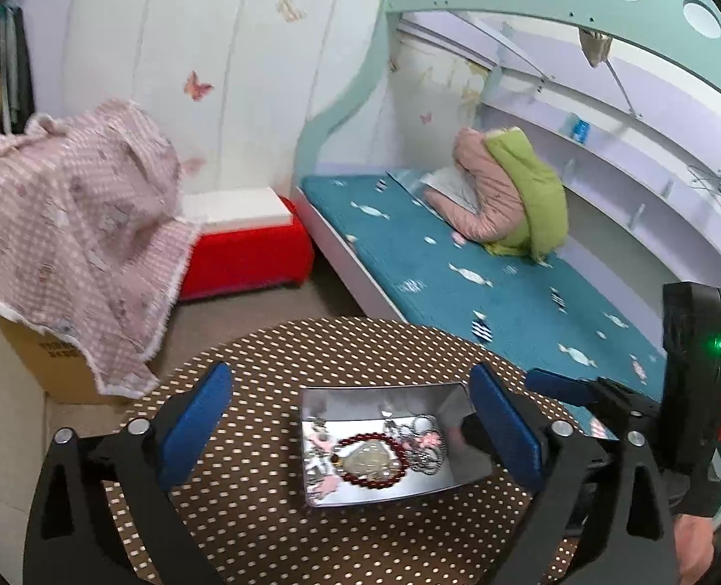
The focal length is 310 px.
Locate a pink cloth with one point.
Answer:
(68, 222)

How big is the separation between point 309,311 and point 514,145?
120.8 cm

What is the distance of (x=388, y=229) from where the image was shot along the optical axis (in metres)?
1.19

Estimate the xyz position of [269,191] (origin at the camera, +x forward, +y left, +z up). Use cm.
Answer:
(132.6, 42.6, 47.3)

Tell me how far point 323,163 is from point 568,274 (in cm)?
138.0

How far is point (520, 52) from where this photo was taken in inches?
38.62

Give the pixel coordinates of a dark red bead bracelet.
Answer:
(375,484)

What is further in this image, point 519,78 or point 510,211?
point 519,78

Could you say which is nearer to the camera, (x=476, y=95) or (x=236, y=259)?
(x=236, y=259)

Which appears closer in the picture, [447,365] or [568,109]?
[447,365]

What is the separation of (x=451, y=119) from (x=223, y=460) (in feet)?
6.40

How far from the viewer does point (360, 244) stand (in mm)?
1069

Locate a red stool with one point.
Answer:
(246,257)

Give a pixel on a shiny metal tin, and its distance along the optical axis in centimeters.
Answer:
(380,398), 24.8 centimeters

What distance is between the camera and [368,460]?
0.24m

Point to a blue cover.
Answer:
[475, 277]

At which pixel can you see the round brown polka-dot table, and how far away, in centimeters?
(271, 530), 17.9 centimeters

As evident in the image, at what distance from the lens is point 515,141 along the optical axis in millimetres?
1132

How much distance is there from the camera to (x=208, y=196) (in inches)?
46.48

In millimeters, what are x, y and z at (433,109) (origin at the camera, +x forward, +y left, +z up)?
(1488, -429, 1042)

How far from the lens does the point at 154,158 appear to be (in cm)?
75.0

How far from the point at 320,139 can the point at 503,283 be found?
104.5 cm

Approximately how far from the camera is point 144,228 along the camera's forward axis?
31.49 inches
